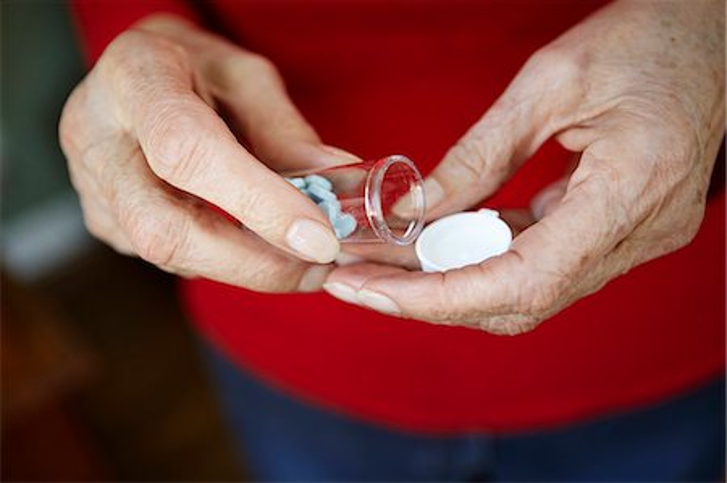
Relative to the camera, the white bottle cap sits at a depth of 433 millimeters.
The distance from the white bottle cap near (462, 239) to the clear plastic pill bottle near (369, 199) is 34 millimeters.
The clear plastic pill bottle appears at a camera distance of 419 millimeters.
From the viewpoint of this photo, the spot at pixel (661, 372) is 500 millimeters away.
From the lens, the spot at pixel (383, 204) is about 424 millimeters away.
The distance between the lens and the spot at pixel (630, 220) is 394 millimeters.
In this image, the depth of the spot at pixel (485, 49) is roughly 465 millimeters.
